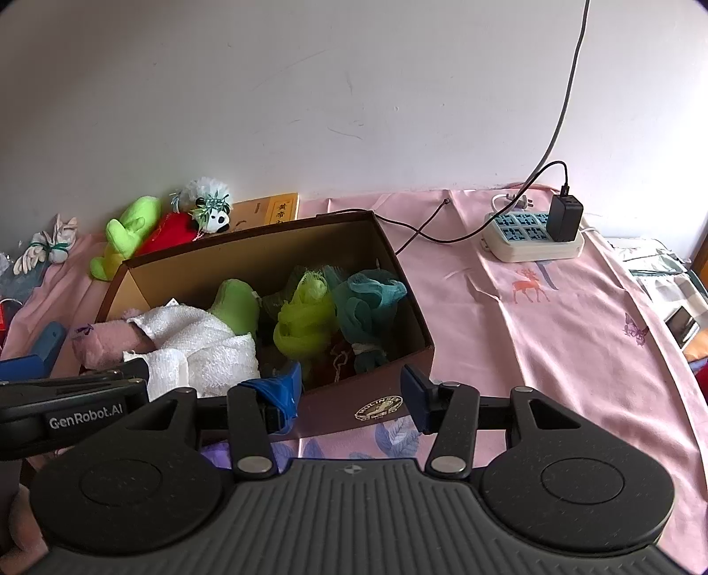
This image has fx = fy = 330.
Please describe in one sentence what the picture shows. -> The picture shows a black gripper in front of an open brown box holding soft items such as a white towel and bunched mesh, on a pink covering with a power strip to the right and a plain wall behind.
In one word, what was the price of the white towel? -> Unknown
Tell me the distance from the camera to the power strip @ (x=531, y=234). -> 45.9 centimeters
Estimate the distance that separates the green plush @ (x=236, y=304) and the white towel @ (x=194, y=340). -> 10.3 centimeters
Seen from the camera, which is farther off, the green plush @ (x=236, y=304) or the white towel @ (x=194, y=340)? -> The green plush
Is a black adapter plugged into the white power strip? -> Yes, a black adapter is plugged into the power strip.
